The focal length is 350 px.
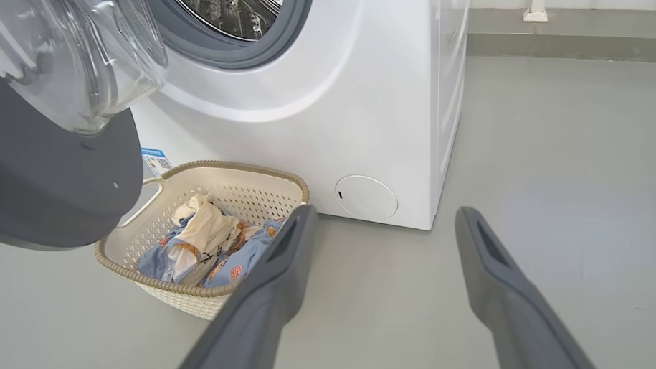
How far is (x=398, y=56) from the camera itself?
1.221 ft

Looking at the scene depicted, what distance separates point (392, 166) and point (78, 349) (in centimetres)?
52.8

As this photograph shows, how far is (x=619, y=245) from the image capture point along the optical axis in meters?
0.475

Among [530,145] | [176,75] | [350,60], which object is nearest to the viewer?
[350,60]

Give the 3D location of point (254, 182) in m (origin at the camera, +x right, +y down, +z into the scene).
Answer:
(-0.118, -0.004, 0.604)

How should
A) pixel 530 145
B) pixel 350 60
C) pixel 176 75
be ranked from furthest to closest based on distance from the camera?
pixel 530 145, pixel 176 75, pixel 350 60

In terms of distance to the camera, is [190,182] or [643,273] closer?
[643,273]

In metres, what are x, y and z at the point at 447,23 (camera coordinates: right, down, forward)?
(0.150, -0.203, 0.419)

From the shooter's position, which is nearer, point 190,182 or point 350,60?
point 350,60

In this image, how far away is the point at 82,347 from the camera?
0.569 m

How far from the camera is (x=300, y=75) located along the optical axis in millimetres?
466

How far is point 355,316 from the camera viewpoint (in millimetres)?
502

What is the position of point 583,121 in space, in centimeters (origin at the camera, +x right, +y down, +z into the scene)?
(55.4, -13.4, 69.5)

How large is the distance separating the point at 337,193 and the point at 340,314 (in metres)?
0.177

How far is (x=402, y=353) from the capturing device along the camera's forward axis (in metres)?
0.450

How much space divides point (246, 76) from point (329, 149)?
156 mm

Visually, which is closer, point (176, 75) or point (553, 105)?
point (176, 75)

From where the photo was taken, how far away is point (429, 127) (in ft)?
1.368

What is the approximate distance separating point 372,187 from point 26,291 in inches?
24.80

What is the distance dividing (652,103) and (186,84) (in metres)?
0.957

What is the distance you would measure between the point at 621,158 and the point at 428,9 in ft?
1.780

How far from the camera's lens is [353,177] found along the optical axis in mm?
533

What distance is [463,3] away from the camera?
0.565 m
